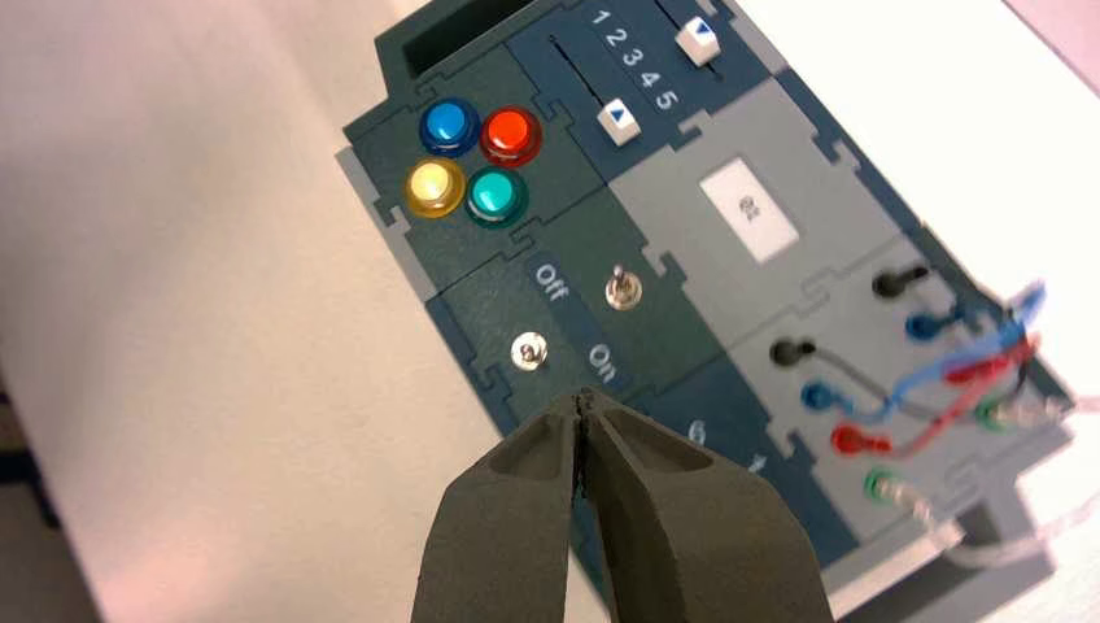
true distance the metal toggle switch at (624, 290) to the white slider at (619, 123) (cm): 8.1
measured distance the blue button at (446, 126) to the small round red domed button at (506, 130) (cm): 3.2
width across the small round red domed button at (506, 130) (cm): 3.2
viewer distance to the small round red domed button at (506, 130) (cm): 28.2
